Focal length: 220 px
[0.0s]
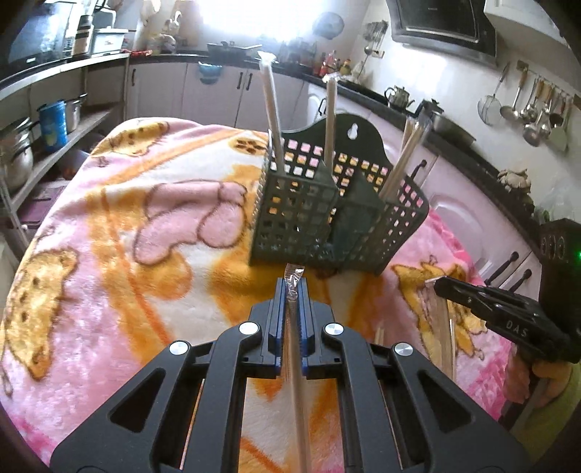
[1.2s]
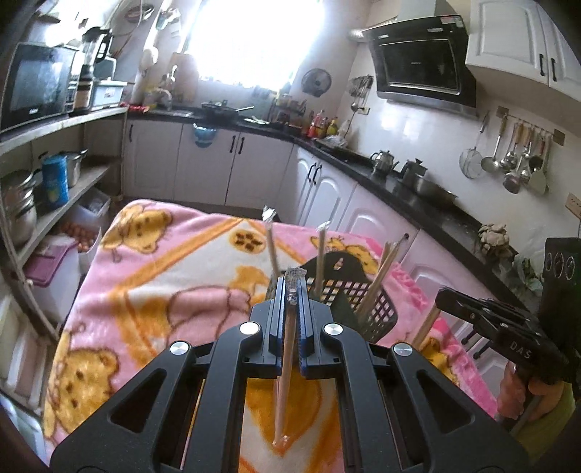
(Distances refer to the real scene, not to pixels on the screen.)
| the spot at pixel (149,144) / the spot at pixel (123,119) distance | 28.5 centimeters. |
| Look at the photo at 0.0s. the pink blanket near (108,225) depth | 20.3 centimeters. |
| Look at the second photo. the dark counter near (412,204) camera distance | 70.4 centimeters. |
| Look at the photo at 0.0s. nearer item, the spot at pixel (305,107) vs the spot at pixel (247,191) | The spot at pixel (247,191). |
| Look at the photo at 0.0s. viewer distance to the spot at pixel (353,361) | 6.1 centimeters. |
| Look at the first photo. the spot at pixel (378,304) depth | 23.9 centimeters. |
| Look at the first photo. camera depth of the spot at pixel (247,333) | 7.5 centimeters. |
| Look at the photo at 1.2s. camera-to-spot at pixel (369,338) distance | 28.5 centimeters. |
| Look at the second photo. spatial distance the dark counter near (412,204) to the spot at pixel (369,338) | 58.5 centimeters. |
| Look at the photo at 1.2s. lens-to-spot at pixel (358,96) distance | 172.7 centimeters. |
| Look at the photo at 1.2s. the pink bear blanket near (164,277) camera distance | 34.8 centimeters. |
